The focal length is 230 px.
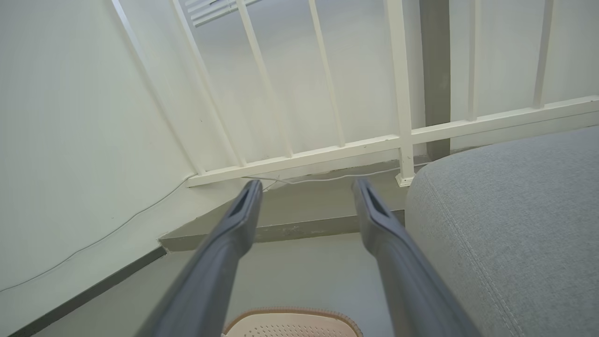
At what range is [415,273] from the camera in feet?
0.204

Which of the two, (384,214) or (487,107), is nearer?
(384,214)

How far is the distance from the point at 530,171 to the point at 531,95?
1.847 ft

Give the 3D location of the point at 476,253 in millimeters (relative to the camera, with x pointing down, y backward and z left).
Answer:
(94, -248, -195)

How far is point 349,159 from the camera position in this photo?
970 mm

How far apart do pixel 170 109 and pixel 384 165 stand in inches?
32.33

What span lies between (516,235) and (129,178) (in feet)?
3.242

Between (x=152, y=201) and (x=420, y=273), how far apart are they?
3.211 feet

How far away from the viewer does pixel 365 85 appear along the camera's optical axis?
0.864 m

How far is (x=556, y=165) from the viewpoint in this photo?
0.910 feet

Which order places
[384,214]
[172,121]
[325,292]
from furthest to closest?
[172,121]
[325,292]
[384,214]

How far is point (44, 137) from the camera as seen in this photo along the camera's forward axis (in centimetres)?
63.3

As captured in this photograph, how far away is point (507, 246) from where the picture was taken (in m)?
0.229

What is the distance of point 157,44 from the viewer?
74.1 cm

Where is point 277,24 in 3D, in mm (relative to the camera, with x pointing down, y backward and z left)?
(-511, -804, 80)

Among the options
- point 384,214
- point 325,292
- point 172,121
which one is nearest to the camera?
point 384,214

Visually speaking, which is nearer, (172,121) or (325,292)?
(325,292)

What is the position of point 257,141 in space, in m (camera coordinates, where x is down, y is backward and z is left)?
(-0.115, -0.999, 0.186)

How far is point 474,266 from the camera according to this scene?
0.241 metres

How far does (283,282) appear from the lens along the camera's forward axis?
0.644m

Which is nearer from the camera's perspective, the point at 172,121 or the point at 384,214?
the point at 384,214

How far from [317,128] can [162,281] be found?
806 millimetres

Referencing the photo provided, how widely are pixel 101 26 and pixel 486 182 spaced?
101.8 cm
